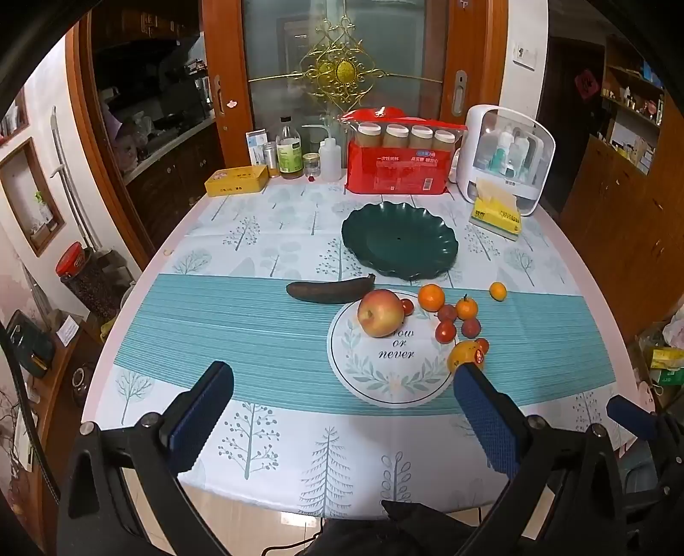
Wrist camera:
### Tell me how far into the scene the surface at 142,253 sits, measured from the camera. Report lengths in inches. A rough figure will do. Answer in a sentence.
Looking through the camera, the surface at 142,253 is about 44 in away.

### is the camera less than 30 in away from the surface at 263,346
Yes

### Pick the nearer of the surface at 364,307 and the surface at 469,290. Answer in a sentence.
Out of the surface at 364,307 and the surface at 469,290, closest to the camera is the surface at 364,307.

### From the camera's viewpoint, is the surface at 160,363 closer in than the surface at 464,397?
No

### How far away from the viewer does the surface at 373,131 sit in inches? A rough figure will do. Answer in a sentence.
The camera is separated from the surface at 373,131 by 21 in.

### What is the direct line distance between the surface at 263,346 and the surface at 142,253 in inches? A rough figure will do. Answer in a sentence.
In the real scene, the surface at 263,346 and the surface at 142,253 are separated by 48 in, point to point.

